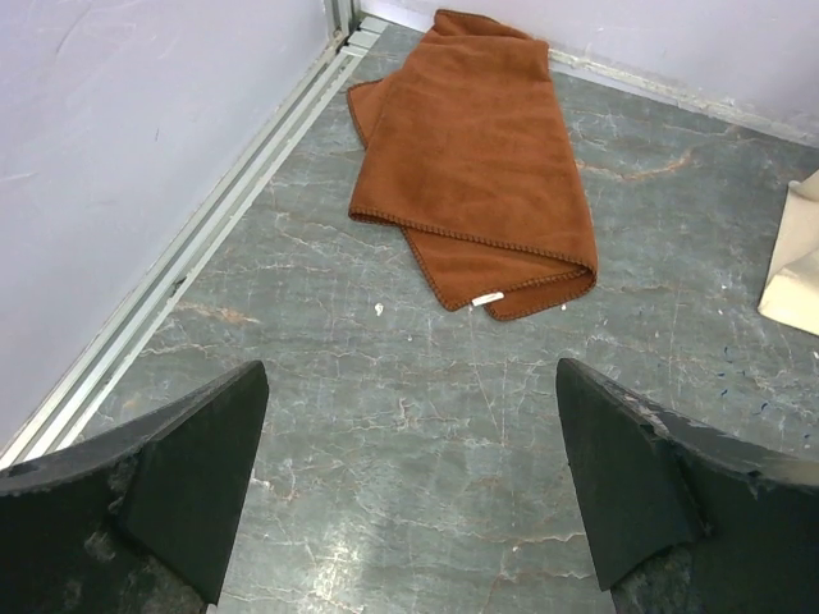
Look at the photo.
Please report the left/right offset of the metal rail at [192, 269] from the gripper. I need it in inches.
7.2 in to the left.
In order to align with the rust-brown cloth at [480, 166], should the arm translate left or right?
Right.
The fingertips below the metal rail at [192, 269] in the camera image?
Yes.
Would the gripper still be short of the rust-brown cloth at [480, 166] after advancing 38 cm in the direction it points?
No.
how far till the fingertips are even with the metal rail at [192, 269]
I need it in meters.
0.207 m.
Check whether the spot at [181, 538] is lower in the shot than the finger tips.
Yes.
